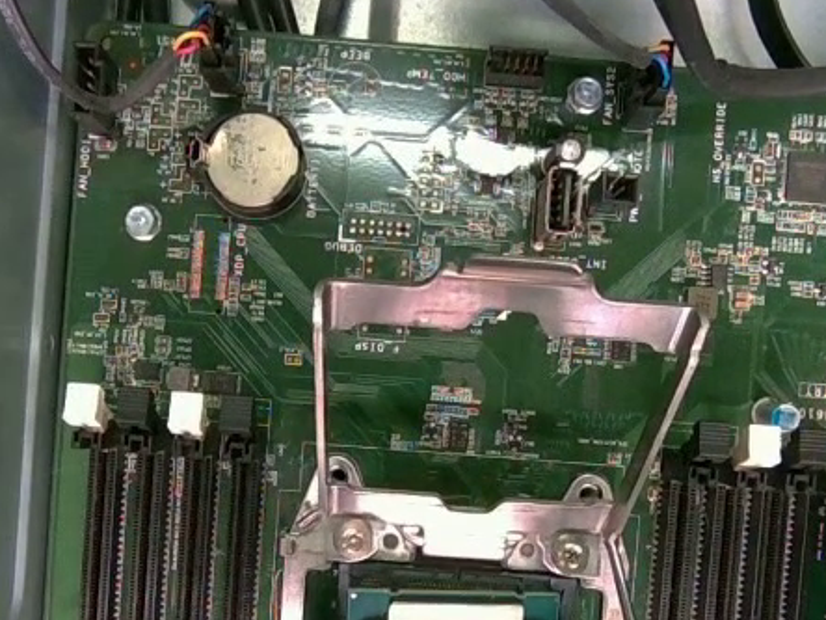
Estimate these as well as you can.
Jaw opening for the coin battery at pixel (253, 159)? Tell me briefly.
Something like 0.022 metres.
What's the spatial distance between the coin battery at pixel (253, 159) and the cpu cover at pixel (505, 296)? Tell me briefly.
Best guess: 0.074 metres.
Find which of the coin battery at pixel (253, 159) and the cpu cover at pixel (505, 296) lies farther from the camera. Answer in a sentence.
The coin battery is more distant.
